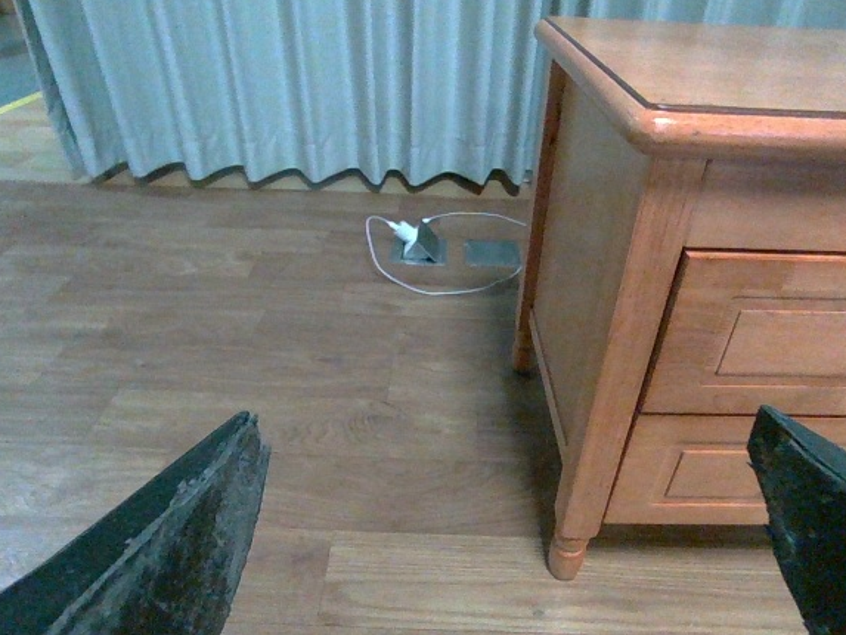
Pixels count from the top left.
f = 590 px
How much more forward travel do the fingers need to be level with the drawer located at column 798, row 333?
11.7 inches
Is the drawer located at column 798, row 333 leftward or rightward of the gripper?
Right
